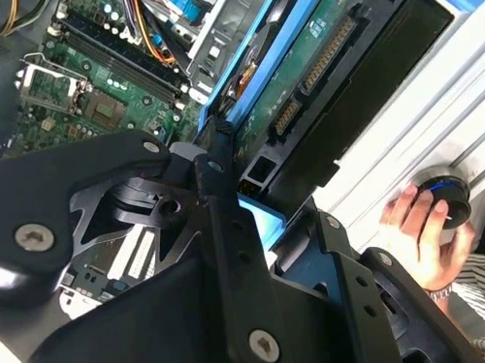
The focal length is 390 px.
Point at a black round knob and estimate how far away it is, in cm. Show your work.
Position in the image: (445, 181)
Opposite edges: (430, 167), (466, 219)
Apparent span = √((466 − 430)² + (219 − 167)²) = 63 px
Physical span ≈ 7.2 cm
Distance = focal length × physical span ÷ apparent span = 390 × 7.2 ÷ 63 = 44.6 cm
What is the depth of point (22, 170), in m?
0.079
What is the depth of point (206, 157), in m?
0.120
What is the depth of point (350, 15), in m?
0.100
